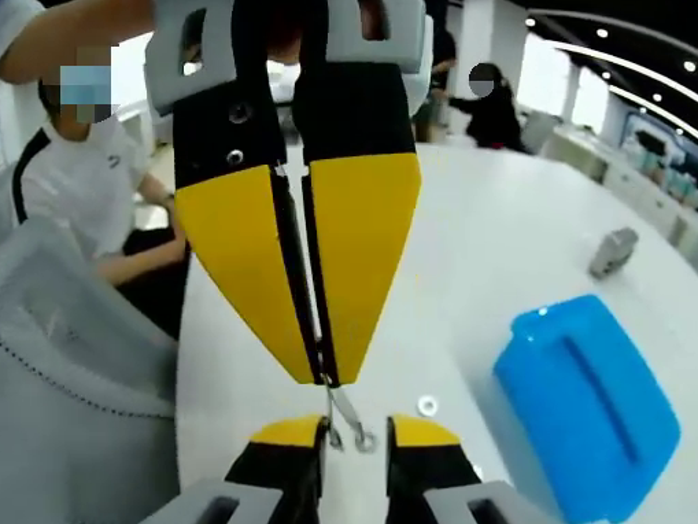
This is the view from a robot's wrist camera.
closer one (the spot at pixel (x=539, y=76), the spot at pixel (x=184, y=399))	spot at pixel (x=184, y=399)
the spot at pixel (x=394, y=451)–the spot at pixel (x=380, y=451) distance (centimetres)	10
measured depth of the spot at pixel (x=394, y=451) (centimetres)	7
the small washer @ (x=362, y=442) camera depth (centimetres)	16
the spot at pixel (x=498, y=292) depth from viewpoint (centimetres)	27
